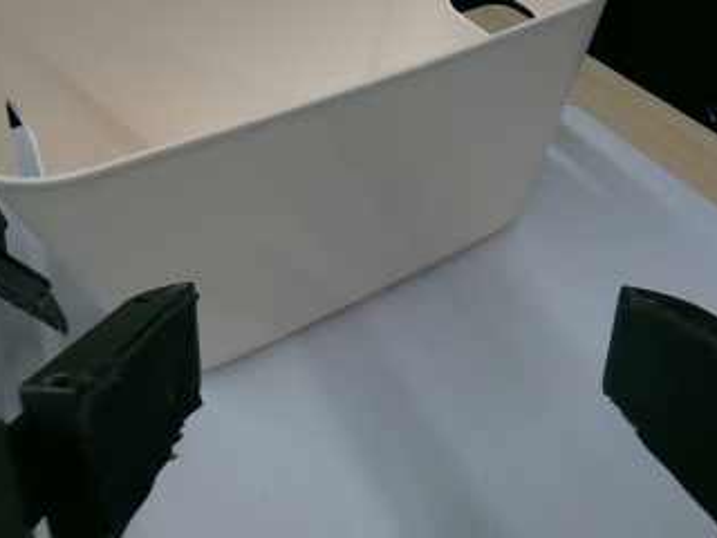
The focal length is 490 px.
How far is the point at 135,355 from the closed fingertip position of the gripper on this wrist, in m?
0.059

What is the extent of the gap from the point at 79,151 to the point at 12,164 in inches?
4.28

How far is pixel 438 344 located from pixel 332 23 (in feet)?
0.747

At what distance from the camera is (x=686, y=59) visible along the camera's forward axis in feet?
4.110

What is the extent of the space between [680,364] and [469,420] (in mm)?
176

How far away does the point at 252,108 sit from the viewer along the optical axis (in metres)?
0.345

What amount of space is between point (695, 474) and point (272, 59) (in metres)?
0.327

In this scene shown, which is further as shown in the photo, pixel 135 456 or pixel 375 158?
pixel 375 158

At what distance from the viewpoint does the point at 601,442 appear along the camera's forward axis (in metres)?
0.233

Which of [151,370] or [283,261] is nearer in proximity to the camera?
[151,370]

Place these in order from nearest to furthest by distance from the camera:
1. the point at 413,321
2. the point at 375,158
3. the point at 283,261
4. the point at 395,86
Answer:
the point at 395,86, the point at 375,158, the point at 283,261, the point at 413,321

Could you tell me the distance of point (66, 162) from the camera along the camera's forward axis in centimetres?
25.5

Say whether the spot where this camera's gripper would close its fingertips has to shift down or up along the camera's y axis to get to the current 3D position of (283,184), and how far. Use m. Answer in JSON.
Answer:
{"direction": "up", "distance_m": 0.037}

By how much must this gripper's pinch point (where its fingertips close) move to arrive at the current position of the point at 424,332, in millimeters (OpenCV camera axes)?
(29, 29, 159)

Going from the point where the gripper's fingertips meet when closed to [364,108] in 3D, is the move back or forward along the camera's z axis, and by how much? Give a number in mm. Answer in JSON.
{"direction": "forward", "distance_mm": 54}

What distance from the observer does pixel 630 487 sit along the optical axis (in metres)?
0.220

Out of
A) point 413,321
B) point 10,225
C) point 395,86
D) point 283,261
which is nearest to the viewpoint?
point 395,86

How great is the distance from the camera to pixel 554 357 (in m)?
0.261

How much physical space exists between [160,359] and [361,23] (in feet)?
1.074

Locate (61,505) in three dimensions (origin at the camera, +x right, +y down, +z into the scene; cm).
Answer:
(-3.8, 3.0, 6.1)

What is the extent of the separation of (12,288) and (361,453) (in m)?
0.171

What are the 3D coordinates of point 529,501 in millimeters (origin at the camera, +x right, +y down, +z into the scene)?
(77, 104, 218)

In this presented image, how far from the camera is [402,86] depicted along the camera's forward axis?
6.55 inches

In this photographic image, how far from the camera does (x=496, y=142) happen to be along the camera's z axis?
0.739 feet

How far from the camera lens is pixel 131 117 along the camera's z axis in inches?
12.10

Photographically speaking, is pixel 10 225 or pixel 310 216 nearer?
pixel 310 216

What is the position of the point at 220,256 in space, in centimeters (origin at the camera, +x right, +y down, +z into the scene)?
(-5.4, -0.5, 19.2)
